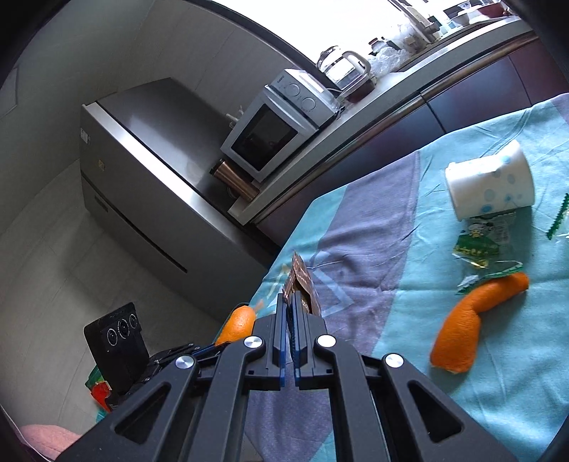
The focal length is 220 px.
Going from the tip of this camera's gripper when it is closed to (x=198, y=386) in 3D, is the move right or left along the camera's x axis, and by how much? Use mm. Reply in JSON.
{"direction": "left", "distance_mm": 33}

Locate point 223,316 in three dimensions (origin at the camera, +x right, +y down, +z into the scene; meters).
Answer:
(-0.427, 0.483, 1.407)

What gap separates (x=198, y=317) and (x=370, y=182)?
4.933 feet

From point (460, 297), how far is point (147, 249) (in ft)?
4.485

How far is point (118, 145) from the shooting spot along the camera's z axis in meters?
0.608

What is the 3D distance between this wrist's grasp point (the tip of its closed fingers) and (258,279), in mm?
812

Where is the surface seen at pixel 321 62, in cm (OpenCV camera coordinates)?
(14.9, -76.8, 66.5)

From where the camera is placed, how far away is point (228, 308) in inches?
50.10

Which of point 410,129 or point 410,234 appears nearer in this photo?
point 410,234

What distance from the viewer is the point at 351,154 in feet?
1.734

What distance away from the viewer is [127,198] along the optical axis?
2.698ft

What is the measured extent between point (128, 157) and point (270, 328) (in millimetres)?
912

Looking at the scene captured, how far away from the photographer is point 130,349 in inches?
6.94

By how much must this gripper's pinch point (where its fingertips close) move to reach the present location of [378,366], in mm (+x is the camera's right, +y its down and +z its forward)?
(35, 10, -59)

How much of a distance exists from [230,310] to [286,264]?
1026 millimetres

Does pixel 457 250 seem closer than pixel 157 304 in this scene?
Yes

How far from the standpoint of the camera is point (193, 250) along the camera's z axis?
0.929 meters

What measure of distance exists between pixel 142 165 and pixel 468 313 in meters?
0.924

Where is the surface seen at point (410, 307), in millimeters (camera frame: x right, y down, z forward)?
(103, 51, 155)

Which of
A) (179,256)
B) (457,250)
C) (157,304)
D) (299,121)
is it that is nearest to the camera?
(457,250)

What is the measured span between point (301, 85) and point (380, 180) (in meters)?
0.517

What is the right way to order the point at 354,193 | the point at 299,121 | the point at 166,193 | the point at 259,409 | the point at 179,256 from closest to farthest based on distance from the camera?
the point at 259,409 < the point at 354,193 < the point at 299,121 < the point at 166,193 < the point at 179,256

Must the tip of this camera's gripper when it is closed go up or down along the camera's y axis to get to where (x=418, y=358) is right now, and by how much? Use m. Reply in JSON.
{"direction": "down", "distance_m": 0.044}

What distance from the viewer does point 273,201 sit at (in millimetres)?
733

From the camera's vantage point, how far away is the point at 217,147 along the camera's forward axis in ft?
3.078

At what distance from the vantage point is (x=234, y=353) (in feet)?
0.236
